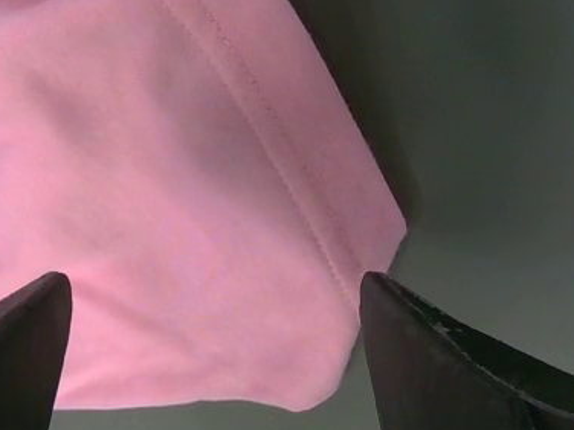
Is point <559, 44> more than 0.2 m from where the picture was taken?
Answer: no
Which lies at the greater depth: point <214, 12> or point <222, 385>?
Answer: point <222, 385>
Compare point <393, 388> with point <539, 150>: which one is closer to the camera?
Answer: point <393, 388>
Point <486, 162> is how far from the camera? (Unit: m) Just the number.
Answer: 0.151
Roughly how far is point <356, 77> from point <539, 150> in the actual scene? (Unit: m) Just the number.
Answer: 0.047
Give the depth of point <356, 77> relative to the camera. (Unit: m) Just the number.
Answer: 0.154
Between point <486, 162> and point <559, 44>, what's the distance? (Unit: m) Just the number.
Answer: 0.031
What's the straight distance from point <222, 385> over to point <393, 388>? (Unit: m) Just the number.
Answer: 0.102
